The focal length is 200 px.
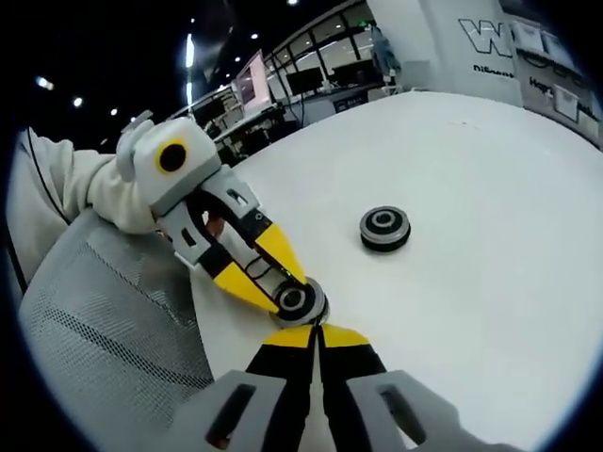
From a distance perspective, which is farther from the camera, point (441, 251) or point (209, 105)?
point (209, 105)

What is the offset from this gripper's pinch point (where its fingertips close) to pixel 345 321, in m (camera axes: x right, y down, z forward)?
(0.020, 0.000, 0.000)

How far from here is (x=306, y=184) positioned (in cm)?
29.2

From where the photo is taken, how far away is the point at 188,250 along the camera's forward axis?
0.423 feet

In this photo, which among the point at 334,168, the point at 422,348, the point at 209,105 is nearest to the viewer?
the point at 422,348

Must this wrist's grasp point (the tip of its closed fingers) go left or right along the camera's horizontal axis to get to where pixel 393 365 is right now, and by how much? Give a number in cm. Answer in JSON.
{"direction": "right", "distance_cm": 4.5}

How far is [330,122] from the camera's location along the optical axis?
57.4cm

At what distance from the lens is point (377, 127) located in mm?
401

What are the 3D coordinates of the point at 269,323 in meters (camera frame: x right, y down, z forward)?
(-0.032, 0.073, 0.144)

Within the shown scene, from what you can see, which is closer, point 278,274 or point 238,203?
point 238,203

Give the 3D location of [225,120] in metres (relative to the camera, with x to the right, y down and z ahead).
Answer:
(-1.771, -2.331, 3.429)

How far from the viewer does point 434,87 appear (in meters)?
1.394

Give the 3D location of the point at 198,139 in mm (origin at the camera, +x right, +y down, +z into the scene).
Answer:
(-80, -65, 115)

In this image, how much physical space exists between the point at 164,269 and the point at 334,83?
288.4 centimetres

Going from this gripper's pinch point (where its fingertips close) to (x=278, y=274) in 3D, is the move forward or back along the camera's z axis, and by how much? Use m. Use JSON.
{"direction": "forward", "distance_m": 0.054}

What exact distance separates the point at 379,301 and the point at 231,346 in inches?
4.85

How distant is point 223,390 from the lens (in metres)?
0.046

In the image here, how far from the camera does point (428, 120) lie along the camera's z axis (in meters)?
0.365

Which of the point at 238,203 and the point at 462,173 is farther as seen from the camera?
the point at 462,173

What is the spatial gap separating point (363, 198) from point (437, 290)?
0.135 meters

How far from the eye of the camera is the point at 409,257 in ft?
0.471

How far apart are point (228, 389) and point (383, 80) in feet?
8.972

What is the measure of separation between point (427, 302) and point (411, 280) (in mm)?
22

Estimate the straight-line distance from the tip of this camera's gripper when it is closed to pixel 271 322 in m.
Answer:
0.040

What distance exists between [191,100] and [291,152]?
5.284 m

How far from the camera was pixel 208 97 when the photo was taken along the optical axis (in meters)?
3.750

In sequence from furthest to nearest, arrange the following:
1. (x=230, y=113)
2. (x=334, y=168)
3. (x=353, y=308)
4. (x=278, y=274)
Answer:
1. (x=230, y=113)
2. (x=334, y=168)
3. (x=278, y=274)
4. (x=353, y=308)
